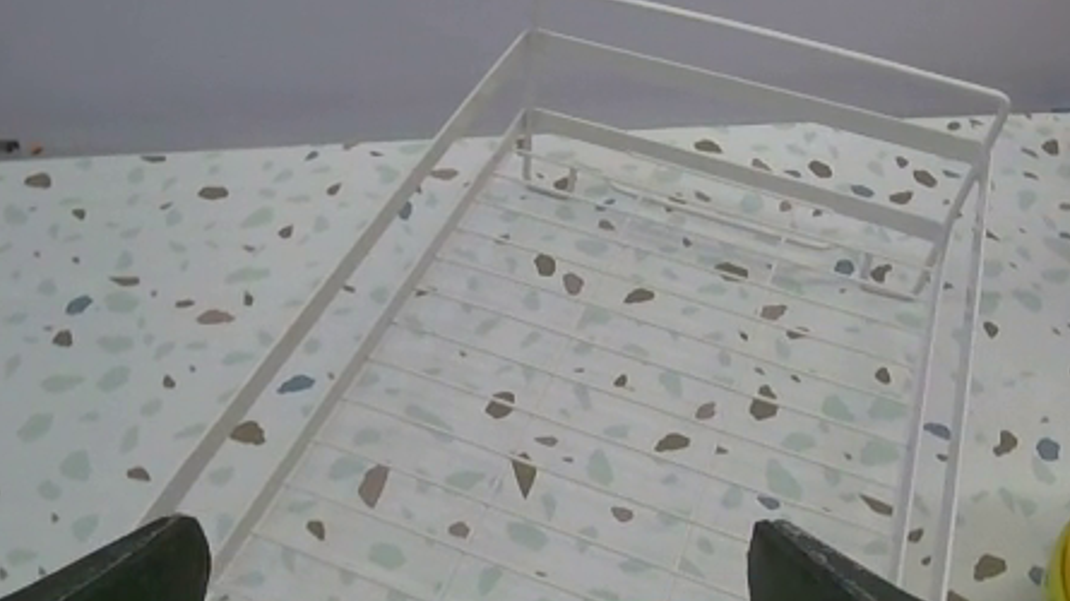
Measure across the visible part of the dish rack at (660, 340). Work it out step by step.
Physical size ≈ 35.2 cm
Edges: (274, 353), (945, 566)
Size in pixels = √((945 - 274)² + (566 - 353)²) = 704 px
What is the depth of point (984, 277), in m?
0.571
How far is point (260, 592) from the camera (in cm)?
42.2
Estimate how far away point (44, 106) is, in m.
0.637
